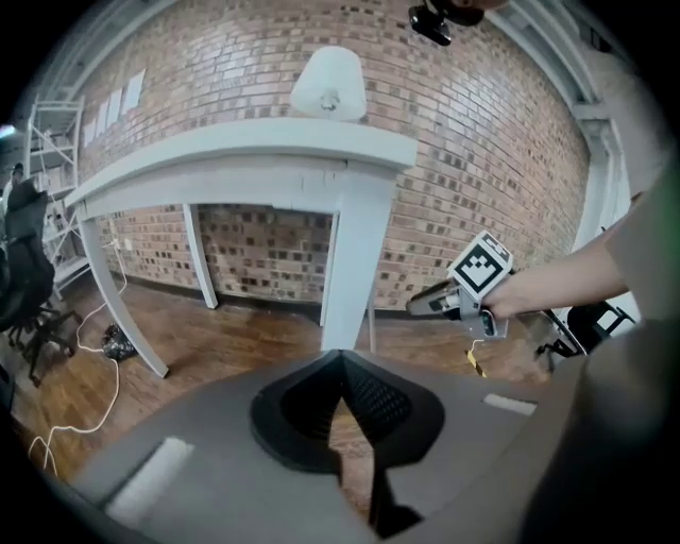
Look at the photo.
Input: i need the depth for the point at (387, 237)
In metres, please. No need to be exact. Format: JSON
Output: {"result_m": 0.78}
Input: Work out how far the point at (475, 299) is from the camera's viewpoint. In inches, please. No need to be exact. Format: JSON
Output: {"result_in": 7}
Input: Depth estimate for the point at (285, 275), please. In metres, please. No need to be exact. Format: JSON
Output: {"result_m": 0.85}
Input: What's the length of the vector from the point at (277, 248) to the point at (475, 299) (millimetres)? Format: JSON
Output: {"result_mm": 792}
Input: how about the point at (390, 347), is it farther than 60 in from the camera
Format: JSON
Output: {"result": false}
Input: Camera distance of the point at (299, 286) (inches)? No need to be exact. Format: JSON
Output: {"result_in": 35}
